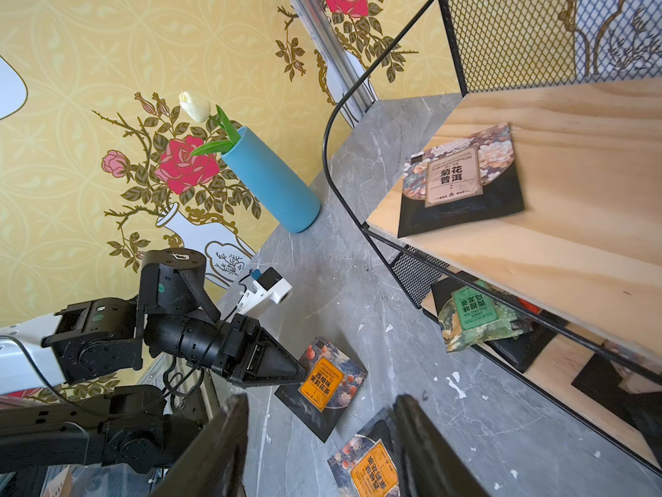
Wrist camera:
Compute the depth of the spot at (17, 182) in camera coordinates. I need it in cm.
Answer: 46
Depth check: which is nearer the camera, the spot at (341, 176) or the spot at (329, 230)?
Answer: spot at (329, 230)
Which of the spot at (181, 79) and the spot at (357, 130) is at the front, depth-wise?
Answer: spot at (181, 79)
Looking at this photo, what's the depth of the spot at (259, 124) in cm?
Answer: 67
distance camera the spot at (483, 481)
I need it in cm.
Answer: 25
